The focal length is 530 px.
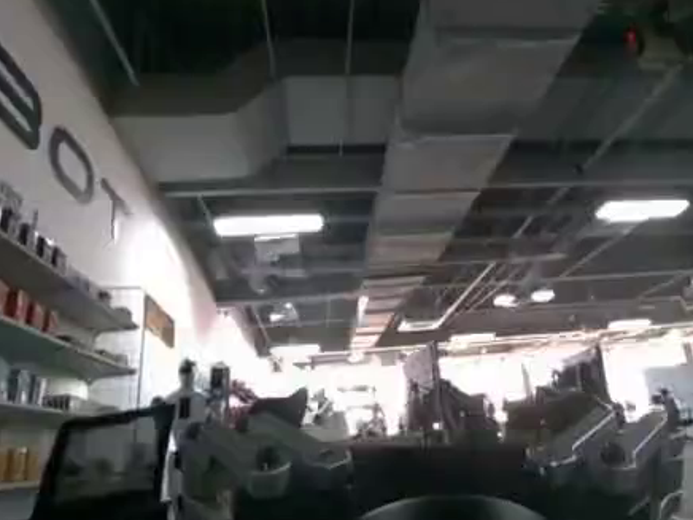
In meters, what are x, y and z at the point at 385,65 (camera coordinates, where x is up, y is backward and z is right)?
(0.441, -1.207, 0.091)

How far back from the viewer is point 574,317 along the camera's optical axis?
218.6cm

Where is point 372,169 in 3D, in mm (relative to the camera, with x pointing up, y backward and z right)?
(274, -1613, 84)

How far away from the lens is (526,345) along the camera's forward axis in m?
2.186

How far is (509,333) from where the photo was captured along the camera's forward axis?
2186mm

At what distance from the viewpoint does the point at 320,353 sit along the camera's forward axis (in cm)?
224.6

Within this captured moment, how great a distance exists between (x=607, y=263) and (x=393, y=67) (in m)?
1.475

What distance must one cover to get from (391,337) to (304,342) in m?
0.373

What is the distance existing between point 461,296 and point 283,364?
0.811m

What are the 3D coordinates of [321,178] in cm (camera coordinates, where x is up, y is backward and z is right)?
(24.4, -161.9, -7.0)

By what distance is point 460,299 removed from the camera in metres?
2.225

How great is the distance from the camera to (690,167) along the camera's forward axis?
150.6 cm

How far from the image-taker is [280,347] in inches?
89.56

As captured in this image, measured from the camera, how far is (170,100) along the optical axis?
1282 millimetres

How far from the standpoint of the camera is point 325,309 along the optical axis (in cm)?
228.5

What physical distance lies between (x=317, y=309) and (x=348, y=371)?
11.73 inches
